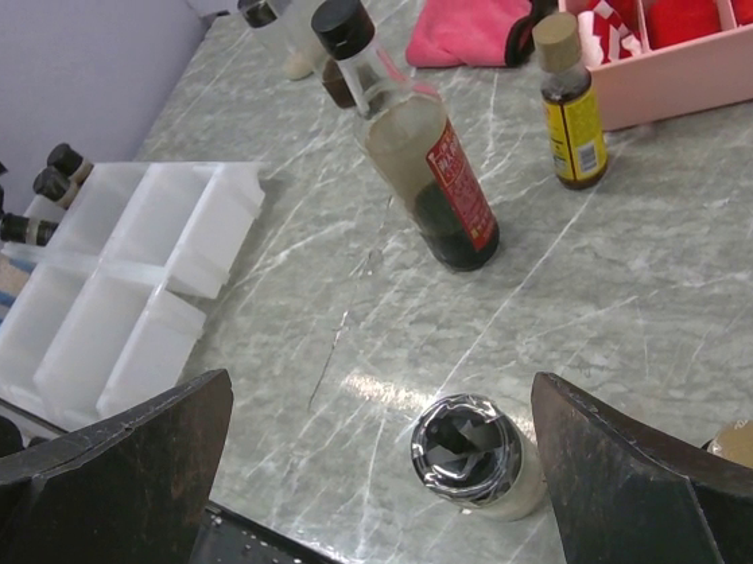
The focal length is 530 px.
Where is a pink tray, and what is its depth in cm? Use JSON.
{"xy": [741, 63], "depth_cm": 39.9}
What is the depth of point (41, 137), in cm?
76.2
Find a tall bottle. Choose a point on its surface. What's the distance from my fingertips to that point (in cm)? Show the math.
Where the fingertips would meet: at (378, 386), depth ≈ 14.9 cm
Tall bottle: at (406, 133), depth ≈ 34.5 cm
Forward = object depth − fingertip depth = 34.5 − 14.9 = 19.6 cm
Right of the fingertips ≈ 1.1 cm
Down from the fingertips ≈ -14.1 cm
Straight-line distance = √(forward² + right² + down²) = √(19.6² + 1.1² + (-14.1)²) = 24.2 cm
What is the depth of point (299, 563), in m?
0.43
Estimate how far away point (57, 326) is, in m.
0.66
